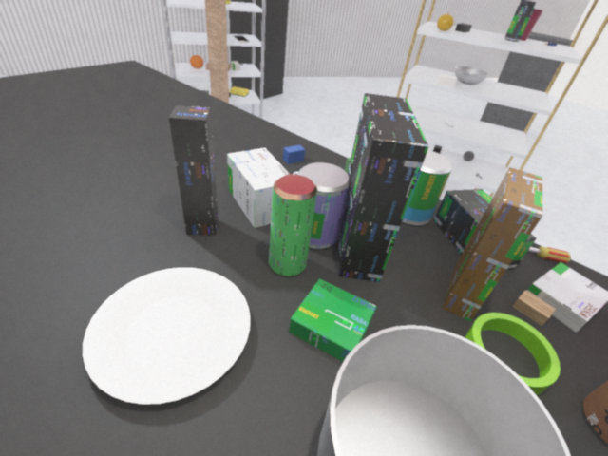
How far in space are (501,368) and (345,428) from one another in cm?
15.0

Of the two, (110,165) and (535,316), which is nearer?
(535,316)

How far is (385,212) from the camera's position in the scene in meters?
0.402

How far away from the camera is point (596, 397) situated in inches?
13.72

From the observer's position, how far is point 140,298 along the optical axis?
0.404 metres

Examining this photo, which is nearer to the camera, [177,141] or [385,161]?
[385,161]

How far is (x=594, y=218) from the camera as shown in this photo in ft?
6.261

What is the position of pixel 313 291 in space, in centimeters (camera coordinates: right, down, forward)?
(1.1, 7.7, 41.7)

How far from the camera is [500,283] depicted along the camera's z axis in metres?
0.501

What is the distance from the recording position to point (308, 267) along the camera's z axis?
0.486 metres

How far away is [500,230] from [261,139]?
22.20 inches

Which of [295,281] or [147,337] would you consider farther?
[295,281]

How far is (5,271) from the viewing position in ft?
1.399

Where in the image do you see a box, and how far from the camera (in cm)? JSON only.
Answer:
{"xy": [254, 182], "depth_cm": 50.8}

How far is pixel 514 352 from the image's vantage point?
411mm

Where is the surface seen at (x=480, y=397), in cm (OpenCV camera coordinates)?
(16.4, 15.7, 31.7)

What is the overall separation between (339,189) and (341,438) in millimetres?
282

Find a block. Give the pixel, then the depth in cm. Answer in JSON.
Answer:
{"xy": [534, 308], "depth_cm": 44.8}

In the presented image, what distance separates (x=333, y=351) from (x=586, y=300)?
0.356 metres
